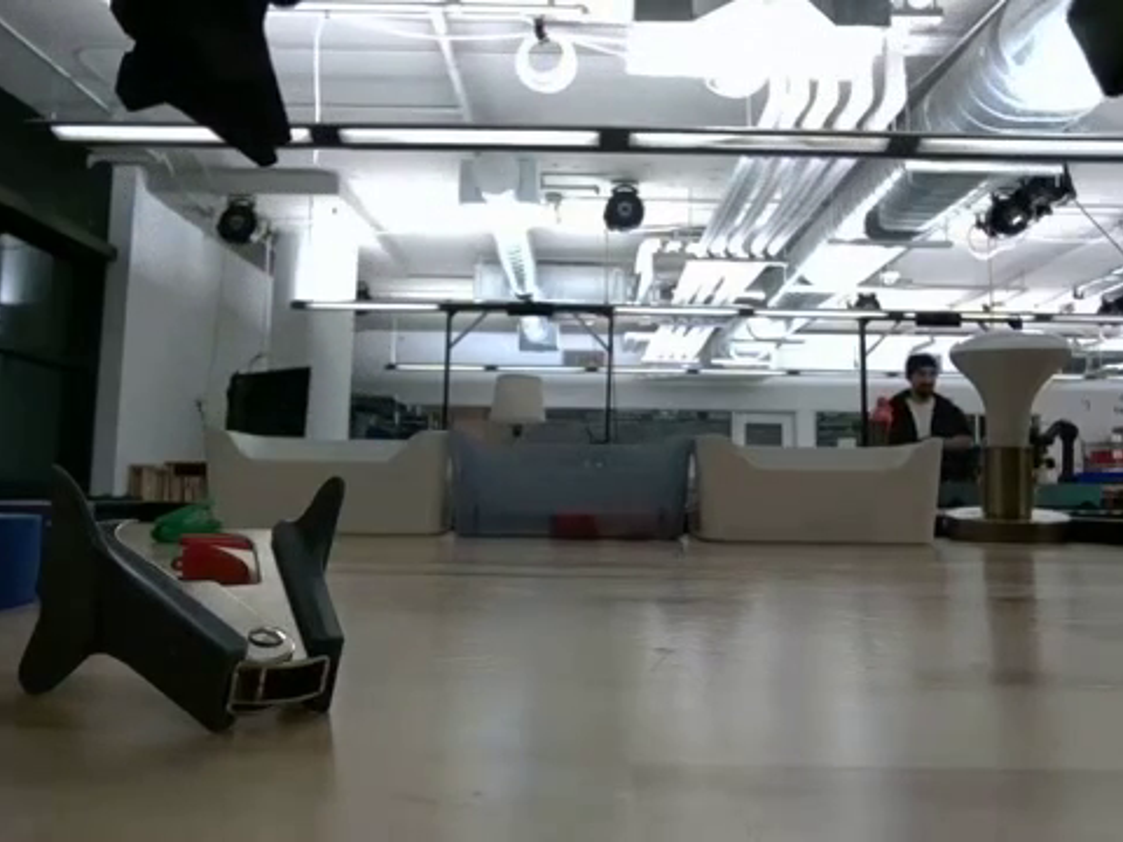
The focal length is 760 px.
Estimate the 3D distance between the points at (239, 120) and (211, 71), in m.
0.044
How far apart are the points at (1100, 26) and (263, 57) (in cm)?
37.6
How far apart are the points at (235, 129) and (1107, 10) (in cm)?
41.0
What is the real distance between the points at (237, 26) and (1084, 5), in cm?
38.1
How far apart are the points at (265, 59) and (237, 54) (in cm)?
1.4
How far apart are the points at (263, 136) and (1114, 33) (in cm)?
40.5
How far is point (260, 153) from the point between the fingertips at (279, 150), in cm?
1.5
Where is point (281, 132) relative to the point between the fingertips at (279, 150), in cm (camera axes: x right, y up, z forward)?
0.8, 0.4, -1.6
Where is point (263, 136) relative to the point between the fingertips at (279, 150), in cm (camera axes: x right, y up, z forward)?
-1.3, 1.1, 0.9
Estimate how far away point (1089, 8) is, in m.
0.253
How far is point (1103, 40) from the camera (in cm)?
25.1
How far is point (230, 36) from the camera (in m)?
0.396
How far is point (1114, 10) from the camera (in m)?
0.240
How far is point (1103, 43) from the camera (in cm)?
25.1
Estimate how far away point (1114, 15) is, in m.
0.241
